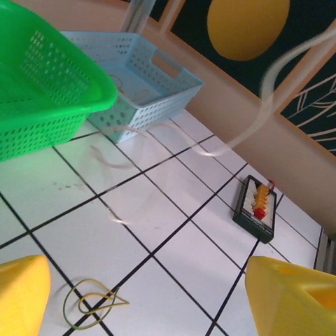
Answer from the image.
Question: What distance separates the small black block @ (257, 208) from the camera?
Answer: around 46.6 cm

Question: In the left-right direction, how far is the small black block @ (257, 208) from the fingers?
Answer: 19.1 cm to the right

